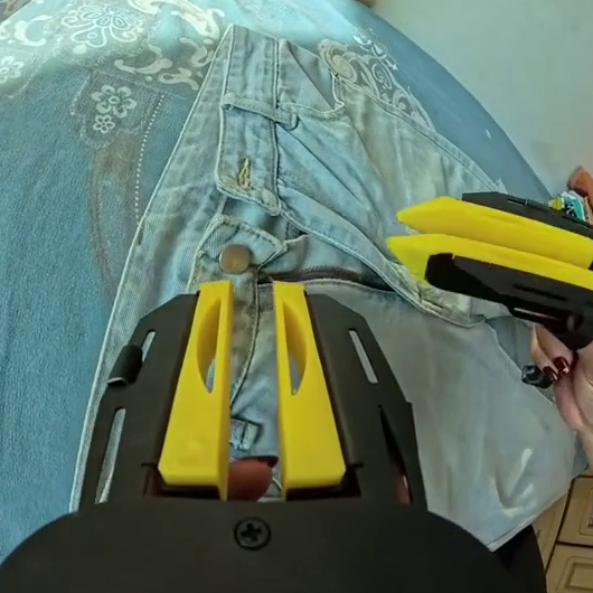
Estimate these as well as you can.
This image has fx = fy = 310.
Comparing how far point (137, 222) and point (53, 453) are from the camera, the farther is point (137, 222).
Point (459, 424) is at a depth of 45.6 cm.
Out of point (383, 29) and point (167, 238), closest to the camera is point (167, 238).
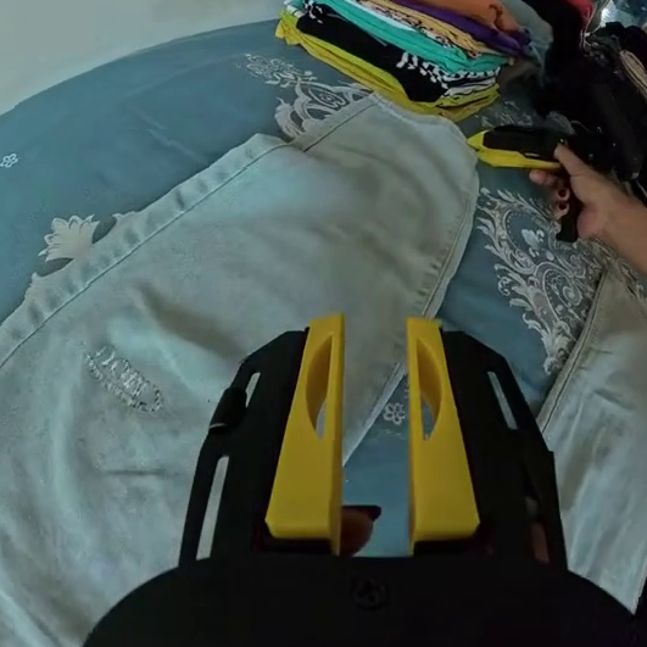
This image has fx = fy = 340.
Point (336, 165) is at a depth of 47.8 cm.
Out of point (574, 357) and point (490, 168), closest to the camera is point (574, 357).
